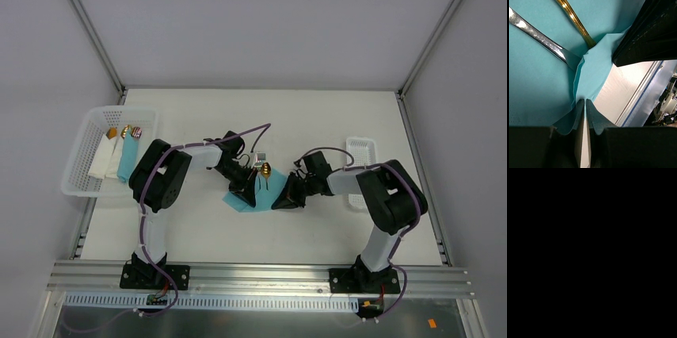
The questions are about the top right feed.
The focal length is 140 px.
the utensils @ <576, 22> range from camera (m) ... 0.092
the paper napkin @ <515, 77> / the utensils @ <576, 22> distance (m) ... 0.052
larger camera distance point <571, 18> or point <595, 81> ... point <595, 81>
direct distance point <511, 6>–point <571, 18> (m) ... 0.037
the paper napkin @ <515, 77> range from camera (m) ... 0.073
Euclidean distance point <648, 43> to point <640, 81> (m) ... 0.189
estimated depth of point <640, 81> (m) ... 0.312
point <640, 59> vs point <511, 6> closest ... point <511, 6>
